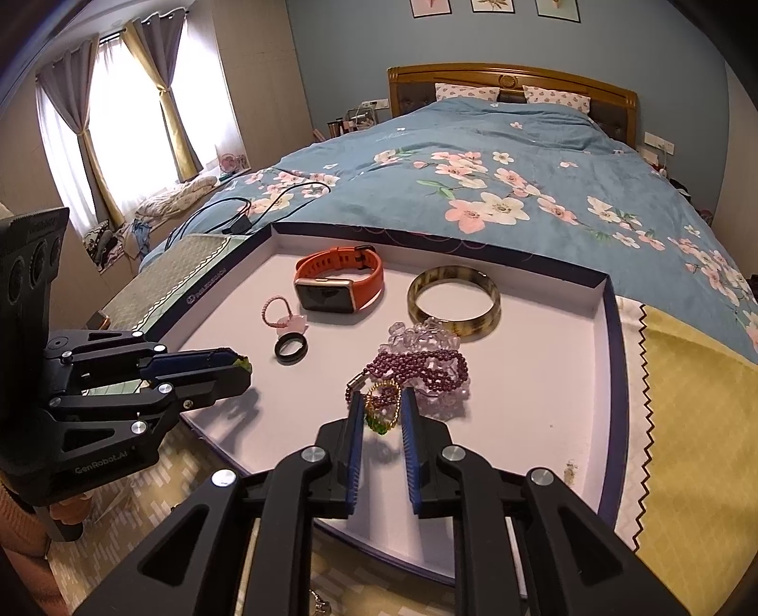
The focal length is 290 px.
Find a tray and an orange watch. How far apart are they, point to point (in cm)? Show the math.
Tray: pixel (548, 396), depth ≈ 13.4 cm
Orange watch: pixel (346, 296), depth ≈ 18.6 cm
Offset in the image plane ≈ 12.6 cm
Depth offset = 18.6 - 13.4 = 5.2 cm
Distance = √(offset in the image plane² + depth offset²) = √(12.6² + 5.2²) = 13.6 cm
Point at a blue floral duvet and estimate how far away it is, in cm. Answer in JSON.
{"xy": [533, 178], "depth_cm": 57.3}
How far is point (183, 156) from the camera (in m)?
1.650
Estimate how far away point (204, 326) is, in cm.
21.6
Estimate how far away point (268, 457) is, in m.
0.133
